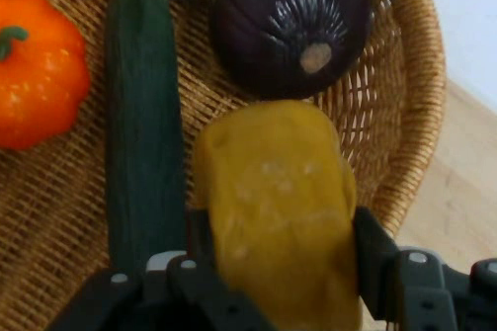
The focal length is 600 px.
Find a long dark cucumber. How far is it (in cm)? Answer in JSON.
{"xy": [144, 133], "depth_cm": 27.4}
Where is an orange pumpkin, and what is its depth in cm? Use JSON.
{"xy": [4, 65], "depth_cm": 27.3}
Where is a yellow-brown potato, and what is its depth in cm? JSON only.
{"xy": [279, 207], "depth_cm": 17.4}
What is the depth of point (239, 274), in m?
0.169
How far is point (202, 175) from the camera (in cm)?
19.5
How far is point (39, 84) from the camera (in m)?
0.278
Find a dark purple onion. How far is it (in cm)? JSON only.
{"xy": [290, 15], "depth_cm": 27.7}
